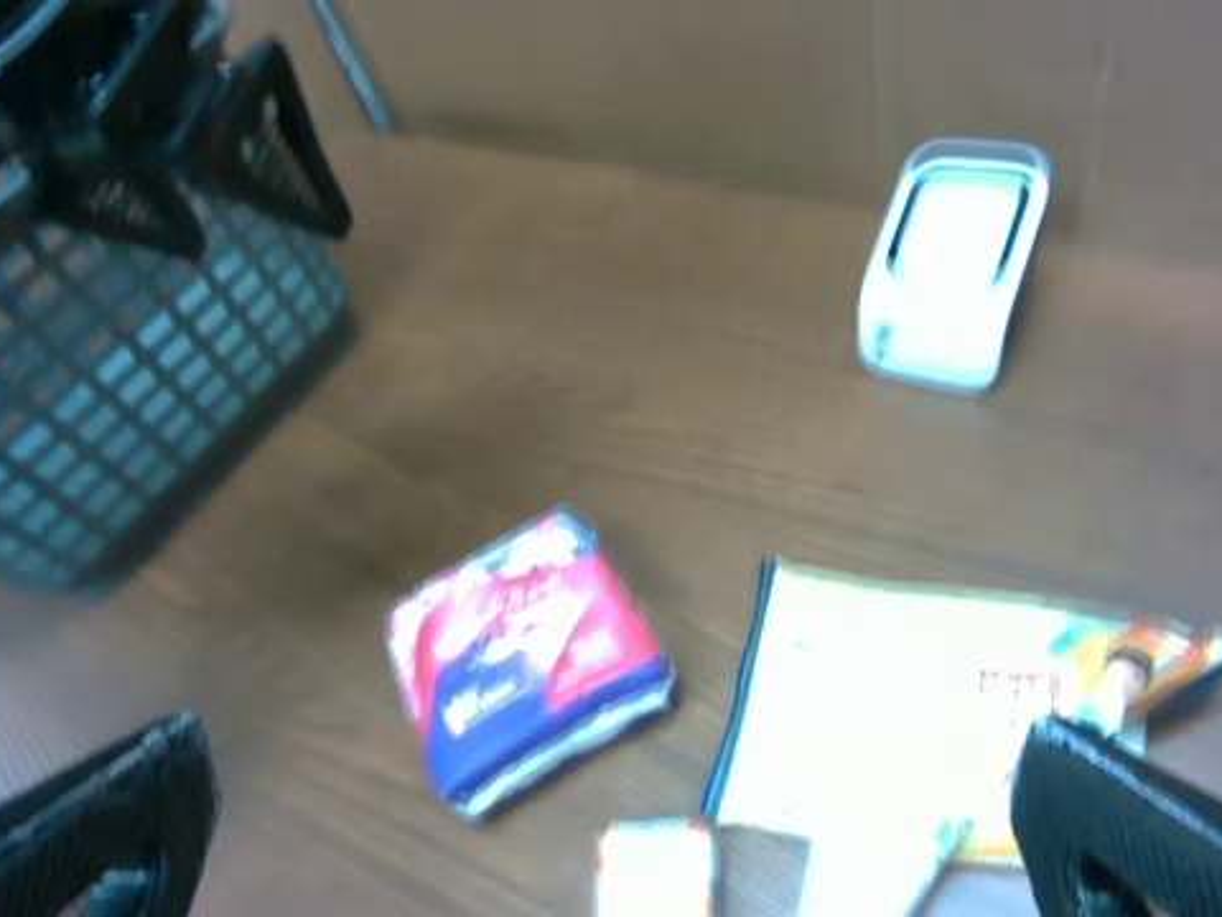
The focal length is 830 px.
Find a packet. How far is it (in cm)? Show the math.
Location: (530, 663)
Endpoints: (414, 722), (629, 596)
Apparent size = √((629 − 414)² + (722 − 596)²) = 249 px
Actual size ≈ 13.1 cm
Depth = focal length × actual size ÷ apparent size = 830 × 13.1 ÷ 249 = 43.7 cm
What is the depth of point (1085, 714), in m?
0.34
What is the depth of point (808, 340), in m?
0.59
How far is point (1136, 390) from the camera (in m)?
0.49
